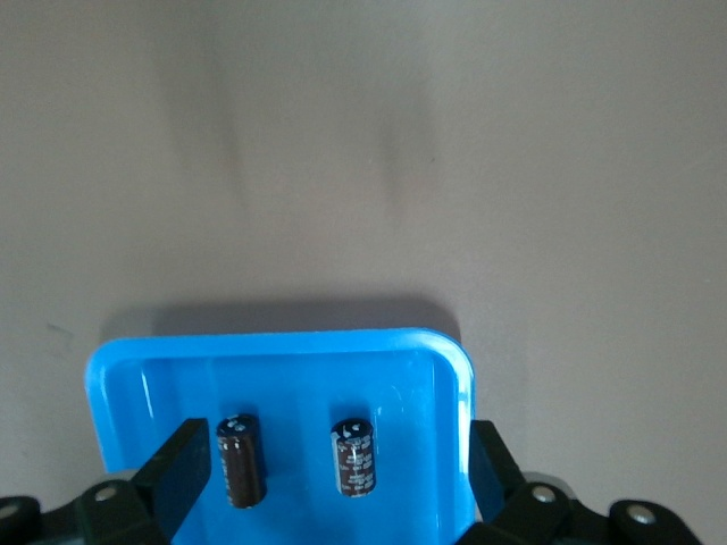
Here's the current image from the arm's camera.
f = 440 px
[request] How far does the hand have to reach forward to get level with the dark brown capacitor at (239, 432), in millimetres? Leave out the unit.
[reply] 141
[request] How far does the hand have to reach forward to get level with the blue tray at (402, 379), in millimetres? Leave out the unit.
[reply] 150
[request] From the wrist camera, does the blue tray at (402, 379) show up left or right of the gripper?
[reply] right
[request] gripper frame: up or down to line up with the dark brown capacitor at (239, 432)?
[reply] down
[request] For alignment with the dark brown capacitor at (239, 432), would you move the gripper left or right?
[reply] left
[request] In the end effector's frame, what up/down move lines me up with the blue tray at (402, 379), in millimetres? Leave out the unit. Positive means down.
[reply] 25
